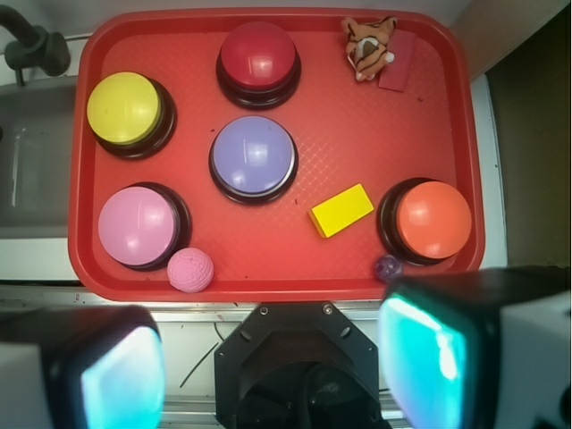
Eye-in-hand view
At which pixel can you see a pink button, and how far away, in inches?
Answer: <139, 226>, 9.9 inches
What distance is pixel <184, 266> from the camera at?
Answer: About 9.8 inches.
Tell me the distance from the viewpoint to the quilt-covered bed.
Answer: I can't tell, because I don't see any quilt-covered bed.
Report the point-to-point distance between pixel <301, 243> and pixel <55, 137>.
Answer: About 11.0 inches apart.
